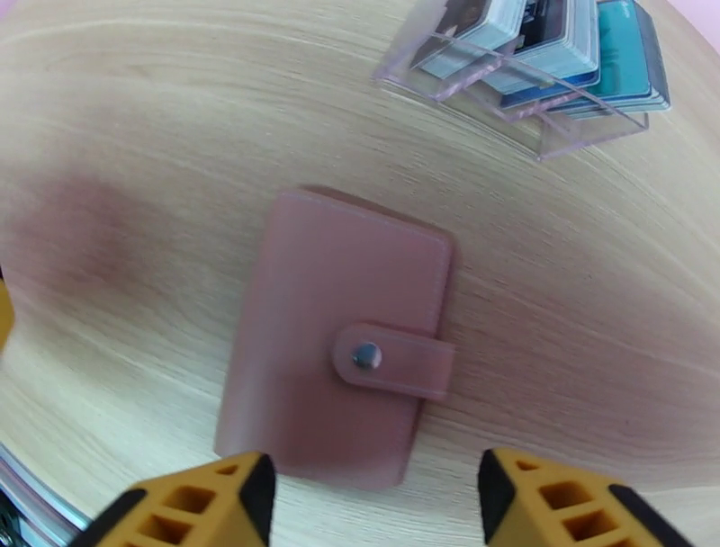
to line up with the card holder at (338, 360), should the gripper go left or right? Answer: left
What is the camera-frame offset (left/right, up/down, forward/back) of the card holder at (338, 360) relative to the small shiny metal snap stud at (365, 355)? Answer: left: 1.0 cm, down: 0.1 cm and back: 0.1 cm
